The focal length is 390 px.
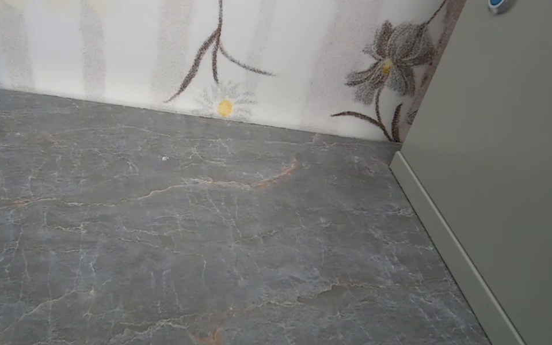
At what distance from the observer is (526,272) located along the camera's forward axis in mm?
275

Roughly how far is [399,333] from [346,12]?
32.6cm

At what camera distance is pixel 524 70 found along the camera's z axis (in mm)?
297

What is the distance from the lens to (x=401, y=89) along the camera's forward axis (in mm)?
521

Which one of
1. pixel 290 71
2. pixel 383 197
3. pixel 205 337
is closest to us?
pixel 205 337

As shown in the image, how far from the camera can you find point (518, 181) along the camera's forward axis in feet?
0.951

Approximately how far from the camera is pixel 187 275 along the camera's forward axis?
0.863ft

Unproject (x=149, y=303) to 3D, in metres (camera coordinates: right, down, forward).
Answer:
(-0.081, 0.078, 0.236)

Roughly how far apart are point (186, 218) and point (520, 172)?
0.750 ft

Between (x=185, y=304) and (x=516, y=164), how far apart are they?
0.233m

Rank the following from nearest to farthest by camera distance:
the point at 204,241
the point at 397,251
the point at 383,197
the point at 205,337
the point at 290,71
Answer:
1. the point at 205,337
2. the point at 204,241
3. the point at 397,251
4. the point at 383,197
5. the point at 290,71

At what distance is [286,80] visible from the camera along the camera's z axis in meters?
0.492

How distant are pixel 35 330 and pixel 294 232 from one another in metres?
0.201

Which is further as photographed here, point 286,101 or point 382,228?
point 286,101

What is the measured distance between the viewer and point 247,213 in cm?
32.9

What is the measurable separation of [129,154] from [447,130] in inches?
11.21

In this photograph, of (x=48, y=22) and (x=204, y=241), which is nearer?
(x=204, y=241)

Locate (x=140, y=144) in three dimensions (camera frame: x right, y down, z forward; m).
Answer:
(-0.139, -0.027, 0.374)

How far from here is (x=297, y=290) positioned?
0.279m

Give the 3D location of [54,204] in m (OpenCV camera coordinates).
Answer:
(-0.176, 0.025, 0.278)

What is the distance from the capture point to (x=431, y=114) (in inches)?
15.47

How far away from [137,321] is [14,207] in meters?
0.138
